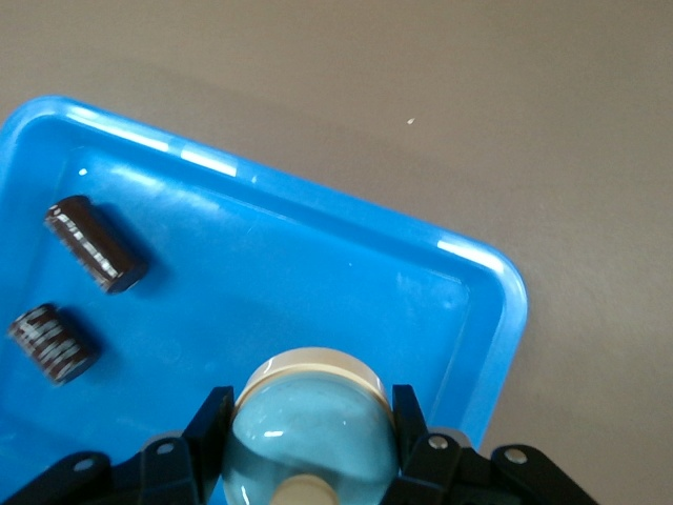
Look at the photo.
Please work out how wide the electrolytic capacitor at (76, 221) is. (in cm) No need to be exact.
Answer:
About 3 cm
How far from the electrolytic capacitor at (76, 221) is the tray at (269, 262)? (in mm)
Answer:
About 121 mm
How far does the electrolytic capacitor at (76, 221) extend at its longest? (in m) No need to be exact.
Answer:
About 0.07 m
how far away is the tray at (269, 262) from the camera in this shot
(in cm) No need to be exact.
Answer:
About 26 cm
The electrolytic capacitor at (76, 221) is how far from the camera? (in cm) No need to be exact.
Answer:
About 25 cm
